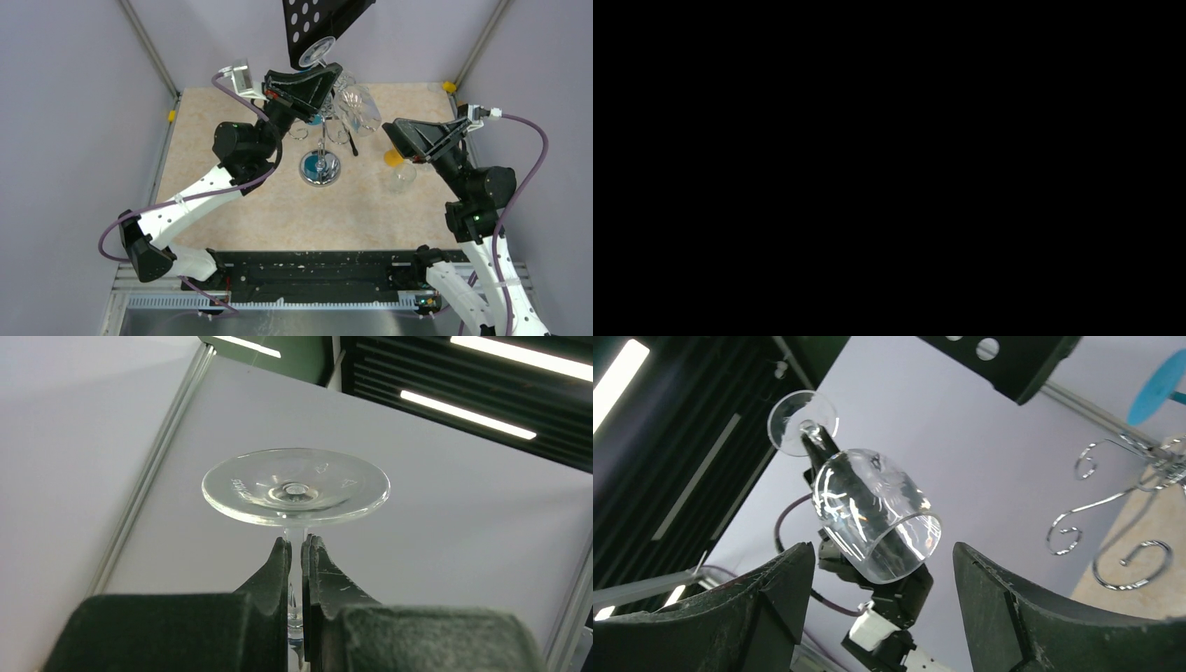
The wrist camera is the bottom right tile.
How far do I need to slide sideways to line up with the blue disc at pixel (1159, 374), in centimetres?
Close to 27.9 cm to the right.
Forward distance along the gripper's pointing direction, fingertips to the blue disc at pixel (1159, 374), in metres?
About 0.216 m along the axis.
